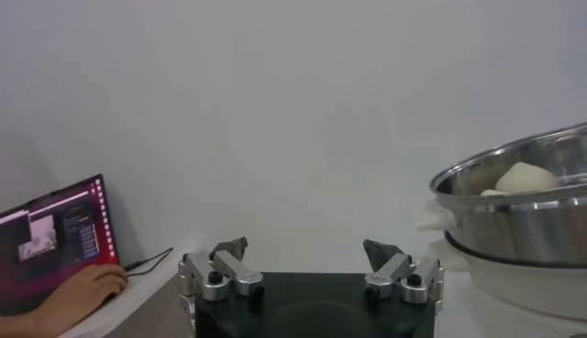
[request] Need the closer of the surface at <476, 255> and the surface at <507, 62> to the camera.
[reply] The surface at <476, 255>
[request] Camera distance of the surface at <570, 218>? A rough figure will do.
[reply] ~26 cm
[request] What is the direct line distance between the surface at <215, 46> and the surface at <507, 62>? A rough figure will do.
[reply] ~65 cm
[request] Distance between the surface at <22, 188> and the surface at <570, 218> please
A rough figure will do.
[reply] ~112 cm
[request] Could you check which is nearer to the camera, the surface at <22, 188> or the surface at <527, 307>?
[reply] The surface at <527, 307>
